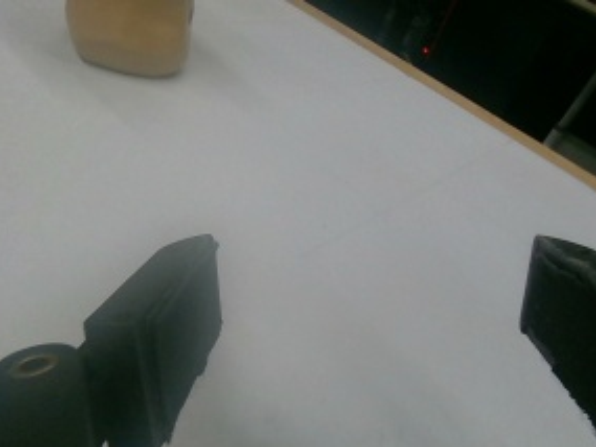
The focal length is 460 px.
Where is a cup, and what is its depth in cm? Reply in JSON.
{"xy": [132, 36], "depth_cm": 25.3}
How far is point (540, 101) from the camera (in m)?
1.535
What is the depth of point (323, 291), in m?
0.190
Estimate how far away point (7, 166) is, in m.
0.184
